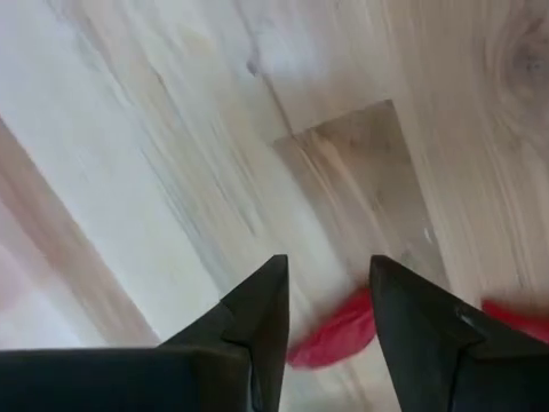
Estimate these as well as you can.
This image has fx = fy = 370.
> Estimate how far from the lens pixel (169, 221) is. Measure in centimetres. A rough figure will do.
It's roughly 15 centimetres from the lens.
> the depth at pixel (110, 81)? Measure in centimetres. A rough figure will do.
The camera is 13 centimetres from pixel (110, 81).
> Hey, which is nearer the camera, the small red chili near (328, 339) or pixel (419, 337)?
I'd say pixel (419, 337).
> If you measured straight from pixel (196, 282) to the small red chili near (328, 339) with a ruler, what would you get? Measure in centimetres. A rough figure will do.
Looks like 6 centimetres.
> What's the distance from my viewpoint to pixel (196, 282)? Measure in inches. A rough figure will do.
About 6 inches from the camera.
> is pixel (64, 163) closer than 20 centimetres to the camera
Yes
